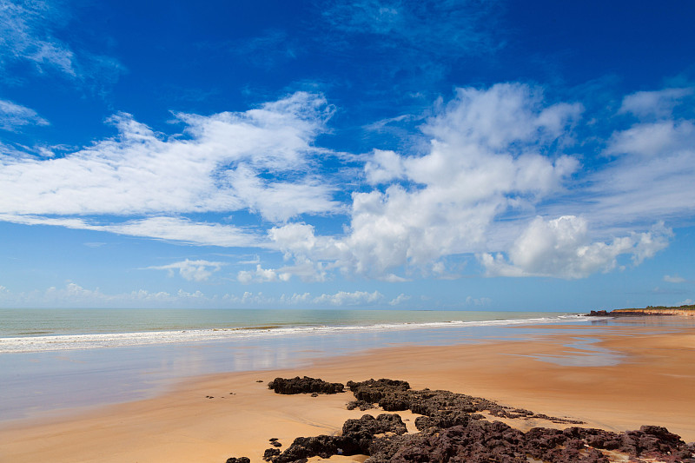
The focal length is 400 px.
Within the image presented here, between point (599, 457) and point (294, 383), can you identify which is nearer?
point (599, 457)

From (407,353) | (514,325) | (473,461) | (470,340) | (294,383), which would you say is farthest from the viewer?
(514,325)

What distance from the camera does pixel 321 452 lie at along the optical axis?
666 cm

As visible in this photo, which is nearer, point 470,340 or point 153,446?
point 153,446

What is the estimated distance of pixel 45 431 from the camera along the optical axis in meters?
8.48

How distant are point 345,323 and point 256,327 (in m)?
15.7

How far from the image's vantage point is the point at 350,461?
650 cm

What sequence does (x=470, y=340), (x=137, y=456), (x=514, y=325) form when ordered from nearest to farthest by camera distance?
(x=137, y=456), (x=470, y=340), (x=514, y=325)

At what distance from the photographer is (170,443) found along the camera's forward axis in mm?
7500

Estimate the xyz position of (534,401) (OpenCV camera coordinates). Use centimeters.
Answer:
(488, 444, 1038)

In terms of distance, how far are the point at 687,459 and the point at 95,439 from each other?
33.4ft

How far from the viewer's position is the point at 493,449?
6293mm

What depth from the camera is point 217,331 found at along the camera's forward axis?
142 ft

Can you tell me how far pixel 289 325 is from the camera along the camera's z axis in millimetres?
58375

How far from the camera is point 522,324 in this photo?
61094 millimetres

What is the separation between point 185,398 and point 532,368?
13.2 meters

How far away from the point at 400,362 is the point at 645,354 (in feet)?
44.2

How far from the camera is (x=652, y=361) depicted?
59.6 feet

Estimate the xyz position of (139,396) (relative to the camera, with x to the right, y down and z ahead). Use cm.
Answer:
(-607, 482, 1162)

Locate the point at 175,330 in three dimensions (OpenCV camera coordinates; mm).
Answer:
(-19515, 11264, 45312)

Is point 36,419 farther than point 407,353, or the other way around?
point 407,353

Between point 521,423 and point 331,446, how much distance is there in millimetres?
4162

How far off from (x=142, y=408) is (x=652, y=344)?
30480 mm
